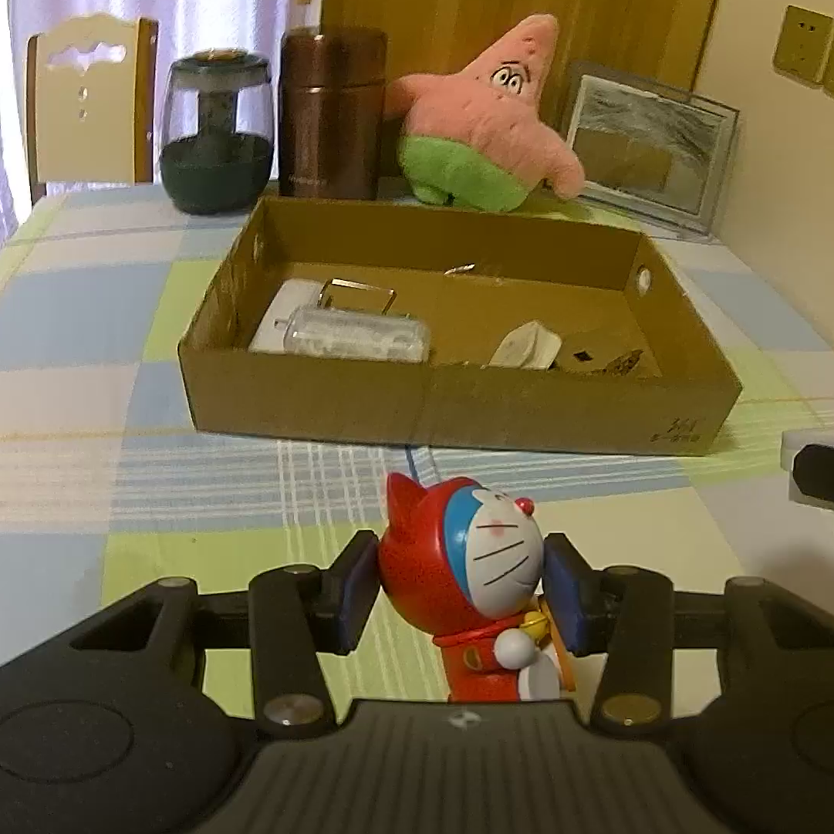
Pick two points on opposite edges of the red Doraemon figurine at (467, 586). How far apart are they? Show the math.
True size ≈ 3.7 cm
Edges: (392, 603), (540, 571)
Apparent size = √((540 - 392)² + (603 - 571)²) = 151 px
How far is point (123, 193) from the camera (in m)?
0.55
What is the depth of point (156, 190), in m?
0.56
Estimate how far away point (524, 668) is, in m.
0.12
